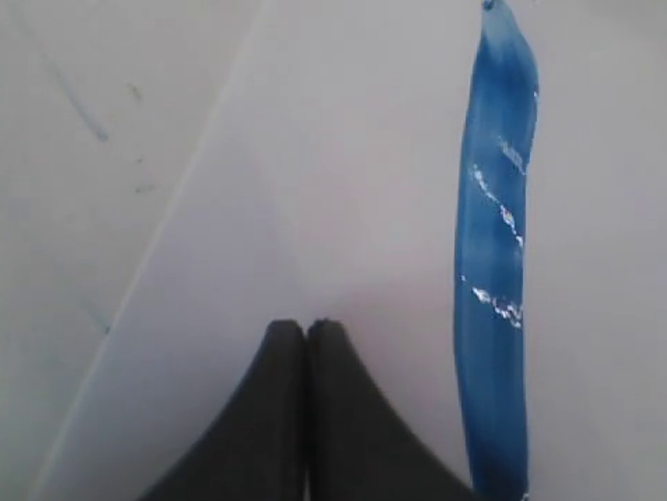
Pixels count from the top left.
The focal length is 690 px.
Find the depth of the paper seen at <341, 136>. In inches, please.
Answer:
About 5.9 in
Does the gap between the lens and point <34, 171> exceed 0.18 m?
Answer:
No
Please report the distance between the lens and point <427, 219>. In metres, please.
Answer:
About 0.154 m
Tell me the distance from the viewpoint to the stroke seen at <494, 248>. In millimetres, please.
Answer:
About 161 mm
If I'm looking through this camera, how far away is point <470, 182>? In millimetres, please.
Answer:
About 163 mm
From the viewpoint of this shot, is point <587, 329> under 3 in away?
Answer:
No
